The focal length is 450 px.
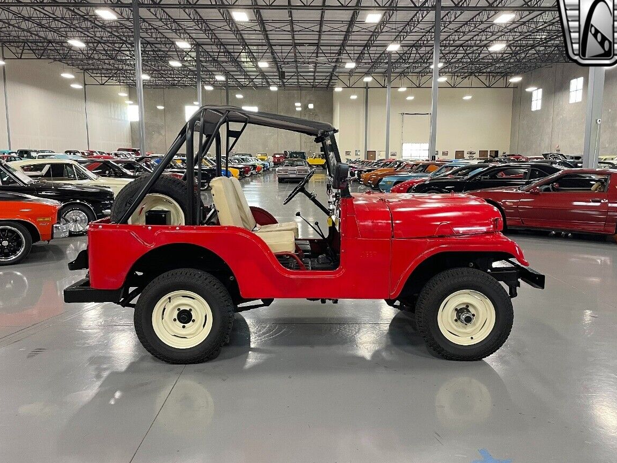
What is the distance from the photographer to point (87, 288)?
3733 millimetres

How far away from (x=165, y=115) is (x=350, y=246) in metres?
47.9

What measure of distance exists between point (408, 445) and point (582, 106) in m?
33.3

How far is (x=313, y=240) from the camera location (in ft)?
16.0

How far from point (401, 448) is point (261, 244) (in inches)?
68.6

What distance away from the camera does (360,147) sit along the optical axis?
42.8 meters

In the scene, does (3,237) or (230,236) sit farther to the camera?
(3,237)

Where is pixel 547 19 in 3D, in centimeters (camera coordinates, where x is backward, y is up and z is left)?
(-2379, 1114, -1259)

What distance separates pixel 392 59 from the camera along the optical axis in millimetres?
33311

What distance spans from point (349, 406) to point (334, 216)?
1688 mm

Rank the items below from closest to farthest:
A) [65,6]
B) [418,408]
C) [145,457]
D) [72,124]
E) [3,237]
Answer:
[145,457]
[418,408]
[3,237]
[65,6]
[72,124]

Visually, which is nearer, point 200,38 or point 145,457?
point 145,457

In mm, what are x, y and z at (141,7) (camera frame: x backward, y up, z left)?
(-20721, 10148, 7587)

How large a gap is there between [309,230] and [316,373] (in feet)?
21.7

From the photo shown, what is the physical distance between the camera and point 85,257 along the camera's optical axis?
4013 mm

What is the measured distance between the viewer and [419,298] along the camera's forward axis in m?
3.74

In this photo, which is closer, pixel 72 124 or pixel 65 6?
pixel 65 6

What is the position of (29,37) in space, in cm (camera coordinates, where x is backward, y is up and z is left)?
(-2860, 1210, 1746)

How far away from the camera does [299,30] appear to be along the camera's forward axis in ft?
86.1

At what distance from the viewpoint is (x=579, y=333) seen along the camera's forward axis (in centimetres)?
433

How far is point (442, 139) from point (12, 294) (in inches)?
1598

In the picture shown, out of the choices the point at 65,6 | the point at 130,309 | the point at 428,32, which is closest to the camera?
the point at 130,309

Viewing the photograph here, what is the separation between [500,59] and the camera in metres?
33.0
